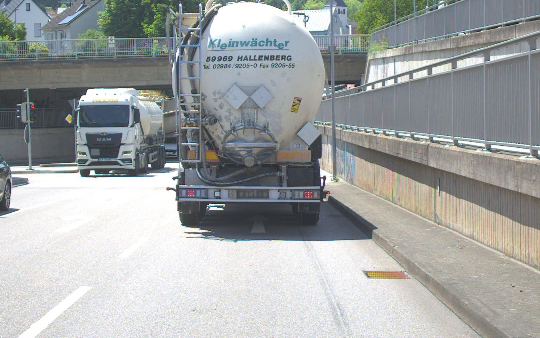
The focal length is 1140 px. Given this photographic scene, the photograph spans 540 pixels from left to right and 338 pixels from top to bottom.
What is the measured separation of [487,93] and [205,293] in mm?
5480

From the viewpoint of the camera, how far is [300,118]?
18150 mm

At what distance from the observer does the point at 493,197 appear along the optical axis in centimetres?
1436

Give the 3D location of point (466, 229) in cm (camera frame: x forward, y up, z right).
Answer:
(1648, -86, 283)

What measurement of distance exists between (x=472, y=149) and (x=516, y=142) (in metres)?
3.44

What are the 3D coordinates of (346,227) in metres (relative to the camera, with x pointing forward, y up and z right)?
(20.14, -1.03, 1.34)

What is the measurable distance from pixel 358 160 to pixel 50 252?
22172mm

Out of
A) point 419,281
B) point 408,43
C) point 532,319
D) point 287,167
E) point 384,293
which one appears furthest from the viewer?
point 408,43

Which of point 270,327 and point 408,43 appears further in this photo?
point 408,43

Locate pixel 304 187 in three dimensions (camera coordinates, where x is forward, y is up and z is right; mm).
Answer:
(18137, -286, 542)

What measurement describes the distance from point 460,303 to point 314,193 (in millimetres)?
7593

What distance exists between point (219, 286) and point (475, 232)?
500 cm

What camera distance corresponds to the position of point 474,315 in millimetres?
9613

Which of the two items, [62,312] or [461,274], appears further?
[461,274]

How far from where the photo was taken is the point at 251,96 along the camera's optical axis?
17.8 meters

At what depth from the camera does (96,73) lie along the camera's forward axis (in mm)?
73307

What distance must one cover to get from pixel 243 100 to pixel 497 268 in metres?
6.53

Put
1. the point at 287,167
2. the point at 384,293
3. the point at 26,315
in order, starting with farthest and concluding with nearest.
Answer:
1. the point at 287,167
2. the point at 384,293
3. the point at 26,315

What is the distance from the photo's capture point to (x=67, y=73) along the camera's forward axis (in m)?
73.0

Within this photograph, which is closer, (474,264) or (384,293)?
(384,293)

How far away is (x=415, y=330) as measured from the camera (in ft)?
30.6

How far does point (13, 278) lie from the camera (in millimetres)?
12617

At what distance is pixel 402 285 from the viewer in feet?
40.1
